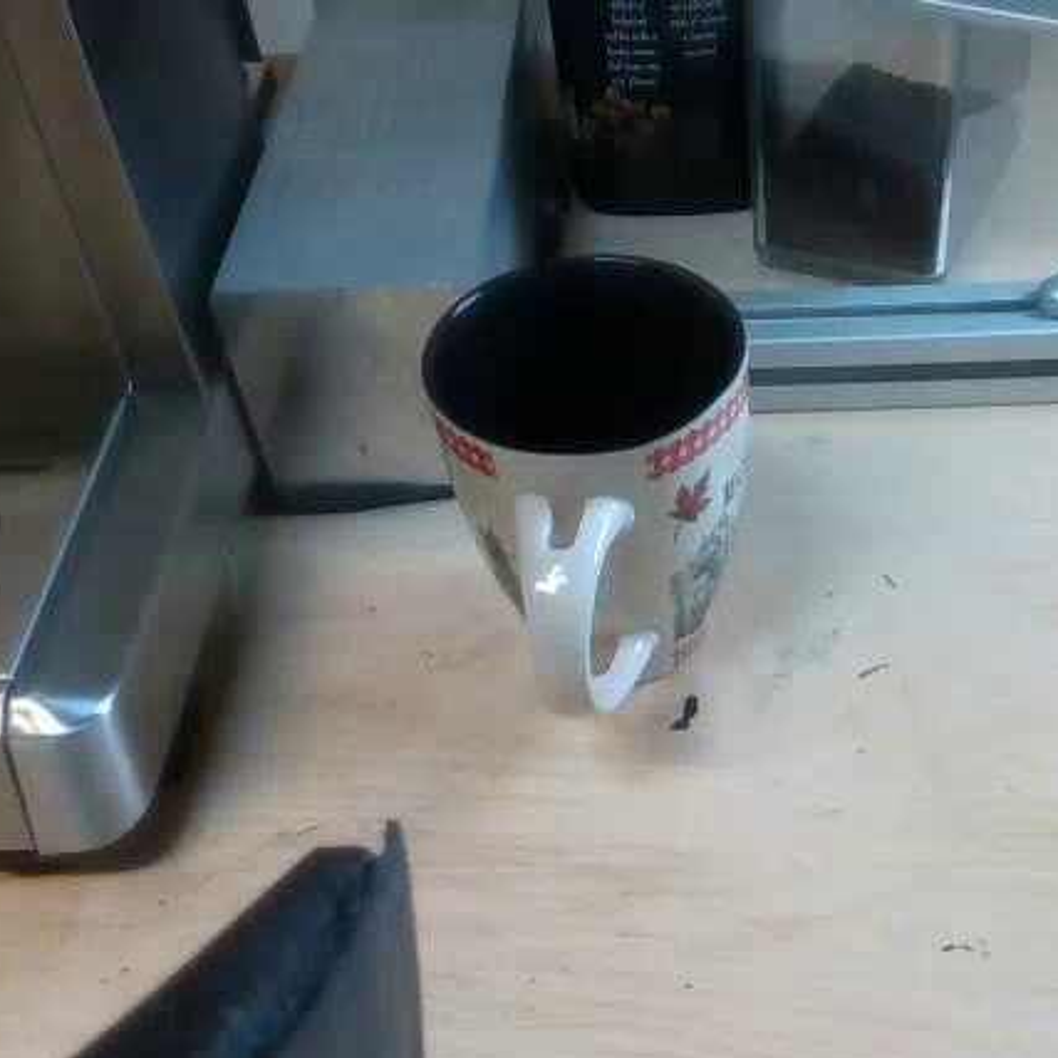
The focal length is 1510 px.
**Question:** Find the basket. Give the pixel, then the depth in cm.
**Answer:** not in this picture

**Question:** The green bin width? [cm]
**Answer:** not in this picture

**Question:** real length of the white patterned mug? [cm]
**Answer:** 12

